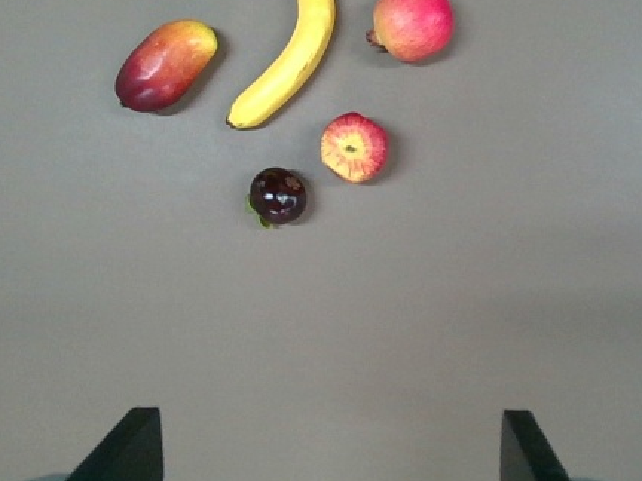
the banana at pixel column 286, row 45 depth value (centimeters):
63
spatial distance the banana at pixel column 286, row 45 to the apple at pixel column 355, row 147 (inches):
6
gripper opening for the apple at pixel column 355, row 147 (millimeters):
70
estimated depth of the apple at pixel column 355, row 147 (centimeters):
57
